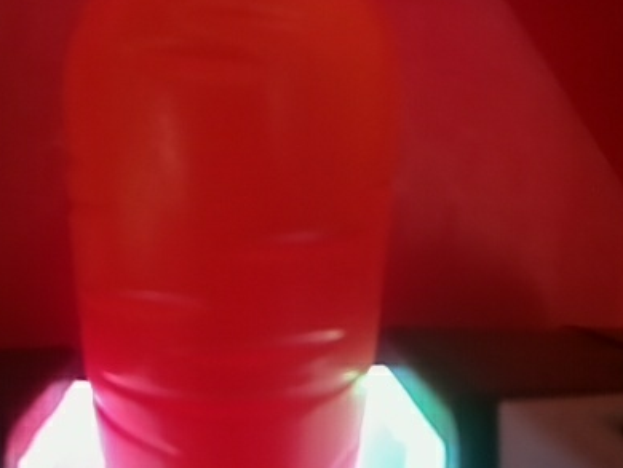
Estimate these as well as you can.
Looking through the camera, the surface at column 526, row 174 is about 9.1 cm away.
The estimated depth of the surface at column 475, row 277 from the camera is 9.2 cm.
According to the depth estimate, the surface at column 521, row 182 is 9.1 cm from the camera.
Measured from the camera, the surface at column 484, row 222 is 9.1 cm away.
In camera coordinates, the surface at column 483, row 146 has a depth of 8.8 cm.
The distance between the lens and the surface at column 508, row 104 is 8.8 cm.
